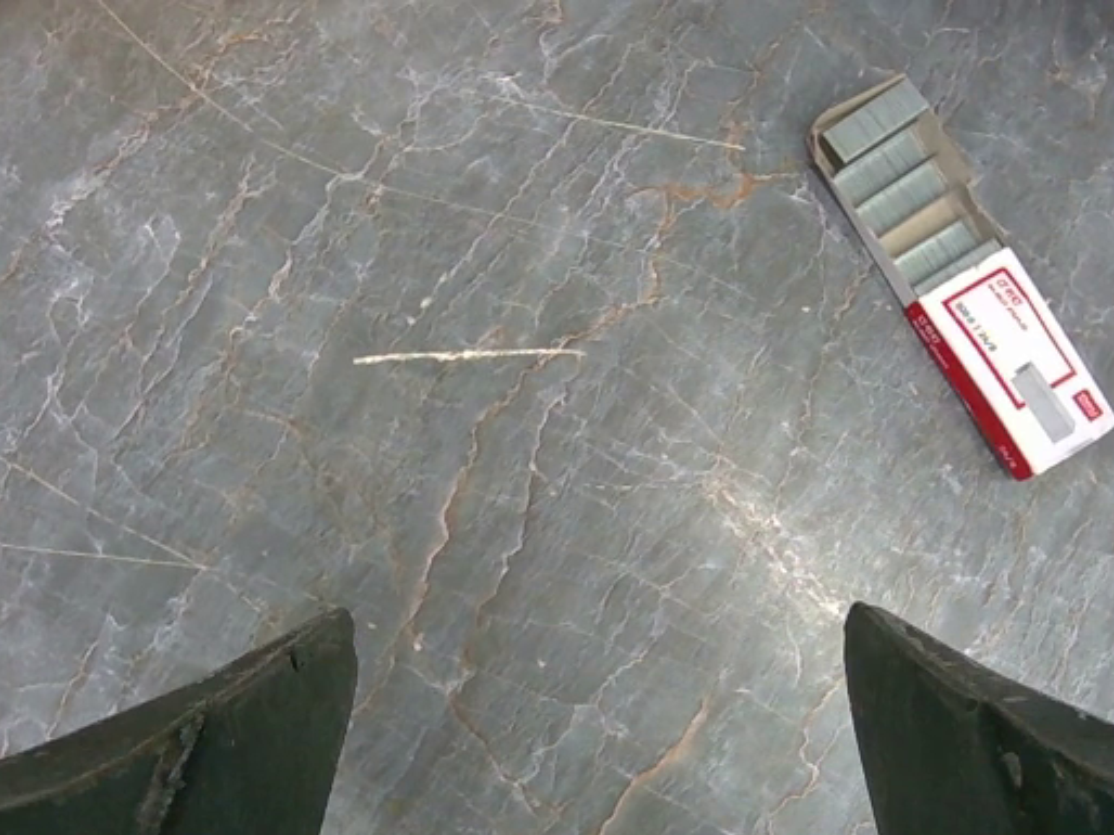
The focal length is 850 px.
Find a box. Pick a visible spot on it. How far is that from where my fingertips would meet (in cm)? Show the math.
Where the fingertips would meet: pixel (595, 634), depth ≈ 14.9 cm
Box: pixel (978, 313), depth ≈ 27.3 cm
Forward = object depth − fingertip depth = 27.3 − 14.9 = 12.4 cm
Right of the fingertips ≈ 12.2 cm
Down from the fingertips ≈ -8.7 cm
Total distance = √(forward² + right² + down²) = √(12.4² + 12.2² + (-8.7)²) = 19.4 cm
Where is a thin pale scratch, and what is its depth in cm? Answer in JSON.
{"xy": [516, 352], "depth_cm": 26.4}
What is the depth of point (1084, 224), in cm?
29.8
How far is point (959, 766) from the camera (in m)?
0.101
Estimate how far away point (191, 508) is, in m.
0.247
